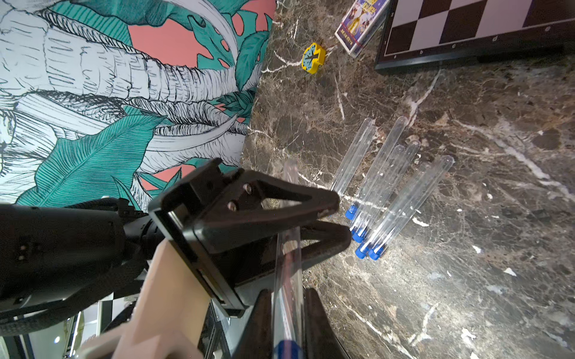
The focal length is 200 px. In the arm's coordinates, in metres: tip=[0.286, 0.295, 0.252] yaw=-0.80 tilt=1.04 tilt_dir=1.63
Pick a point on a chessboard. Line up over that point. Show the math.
Chessboard: at (430, 27)
Spot straight below the gripper: (444, 249)
Gap right in the image ≈ 0.016 m (as if seen from straight overhead; perspective puts the point's pixel left of the landing spot)
Gap up in the image ≈ 0.238 m
Image right, in the arm's axes = (cos(yaw), sin(yaw)) = (cos(-0.80), sin(-0.80)) = (0.697, -0.717)
Image up, in the arm's axes = (-sin(yaw), cos(yaw)) = (0.717, 0.697)
Move = gap right × image right + gap up × image up = 0.016 × (0.697, -0.717) + 0.238 × (0.717, 0.697) = (0.182, 0.154) m
Goal = tip + move = (0.286, 0.295) + (0.182, 0.154) = (0.468, 0.449) m
Length of the move = √(0.182² + 0.154²) = 0.238 m
Lined up before moving (within 0.02 m)? 0.238 ≥ 0.02, so no
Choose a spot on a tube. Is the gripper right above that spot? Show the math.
Tube: at (376, 168)
Spot straight below the gripper: (444, 249)
Gap right in the image ≈ -0.073 m
Gap up in the image ≈ 0.101 m
Image right, in the arm's axes = (cos(yaw), sin(yaw)) = (cos(-0.80), sin(-0.80)) = (0.697, -0.717)
Image up, in the arm's axes = (-sin(yaw), cos(yaw)) = (0.717, 0.697)
Move = gap right × image right + gap up × image up = -0.073 × (0.697, -0.717) + 0.101 × (0.717, 0.697) = (0.022, 0.123) m
Goal = tip + move = (0.286, 0.295) + (0.022, 0.123) = (0.308, 0.418) m
Length of the move = √(0.022² + 0.123²) = 0.125 m
Lined up (within 0.02 m)? 0.125 ≥ 0.02, so no
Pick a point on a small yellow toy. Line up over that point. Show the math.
Small yellow toy: at (310, 64)
Spot straight below the gripper: (444, 249)
Gap right in the image ≈ -0.189 m
Gap up in the image ≈ 0.320 m
Image right, in the arm's axes = (cos(yaw), sin(yaw)) = (cos(-0.80), sin(-0.80)) = (0.697, -0.717)
Image up, in the arm's axes = (-sin(yaw), cos(yaw)) = (0.717, 0.697)
Move = gap right × image right + gap up × image up = -0.189 × (0.697, -0.717) + 0.320 × (0.717, 0.697) = (0.098, 0.359) m
Goal = tip + move = (0.286, 0.295) + (0.098, 0.359) = (0.384, 0.654) m
Length of the move = √(0.098² + 0.359²) = 0.372 m
Lined up before moving (within 0.02 m)? 0.372 ≥ 0.02, so no
